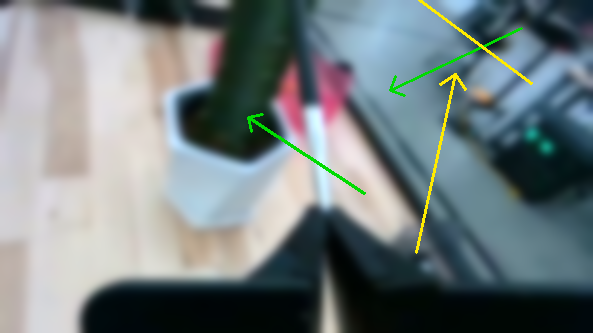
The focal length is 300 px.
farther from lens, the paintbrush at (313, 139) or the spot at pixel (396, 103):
The spot at pixel (396, 103).
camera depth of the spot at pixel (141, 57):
55 centimeters.
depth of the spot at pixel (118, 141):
42 centimeters.
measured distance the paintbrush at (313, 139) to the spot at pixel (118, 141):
40 centimeters.
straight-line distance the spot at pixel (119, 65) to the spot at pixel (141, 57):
4 centimeters.
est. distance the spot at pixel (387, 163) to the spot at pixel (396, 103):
232 centimeters.
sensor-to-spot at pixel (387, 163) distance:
60 centimeters.
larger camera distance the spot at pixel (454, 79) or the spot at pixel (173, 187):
The spot at pixel (454, 79).
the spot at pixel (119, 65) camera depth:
51 centimeters.
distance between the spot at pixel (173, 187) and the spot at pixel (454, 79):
366 centimeters.
